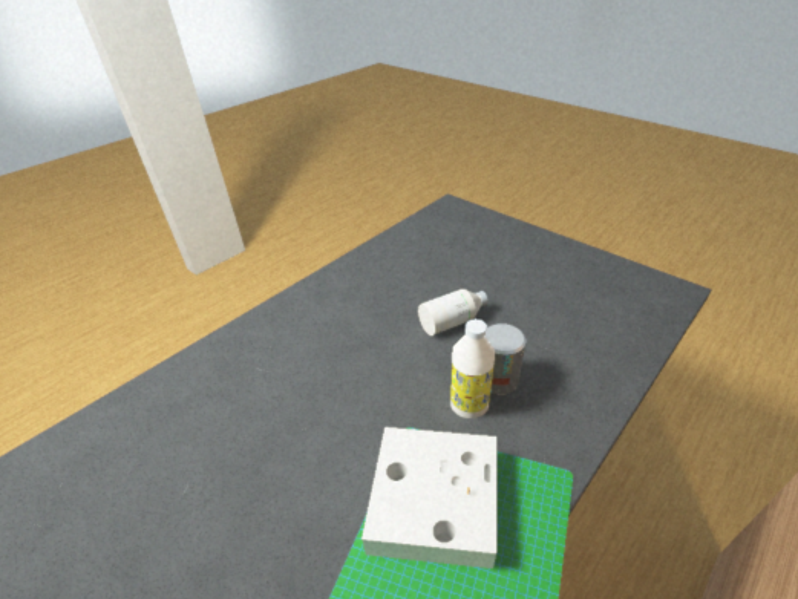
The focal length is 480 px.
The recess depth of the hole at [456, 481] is 8 mm.
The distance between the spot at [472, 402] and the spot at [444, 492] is 172 mm.
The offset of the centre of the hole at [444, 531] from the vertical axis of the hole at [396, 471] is 109 mm.
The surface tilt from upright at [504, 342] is 89 deg.
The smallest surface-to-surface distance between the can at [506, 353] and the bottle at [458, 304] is 111 mm.
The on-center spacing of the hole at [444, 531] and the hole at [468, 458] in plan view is 115 mm.
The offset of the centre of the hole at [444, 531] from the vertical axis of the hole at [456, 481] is 74 mm.
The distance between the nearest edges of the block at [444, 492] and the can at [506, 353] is 122 mm.
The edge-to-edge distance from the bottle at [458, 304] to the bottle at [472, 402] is 134 mm.
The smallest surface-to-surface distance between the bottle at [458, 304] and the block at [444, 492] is 251 mm.
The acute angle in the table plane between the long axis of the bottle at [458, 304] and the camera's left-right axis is 27 deg.
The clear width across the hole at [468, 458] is 24 mm.
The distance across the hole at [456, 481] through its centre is 18 mm.
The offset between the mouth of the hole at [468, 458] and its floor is 19 mm.
